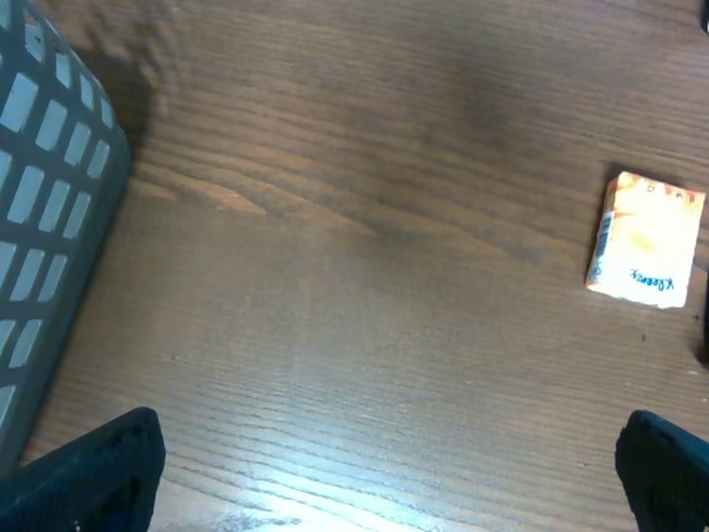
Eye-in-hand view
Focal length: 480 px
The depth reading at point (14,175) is 8.7 inches.
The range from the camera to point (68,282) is 11.6 inches.
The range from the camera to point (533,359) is 11.9 inches.
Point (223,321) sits 12.6 inches from the camera.
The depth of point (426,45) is 13.4 inches.
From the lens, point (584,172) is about 12.5 inches away.
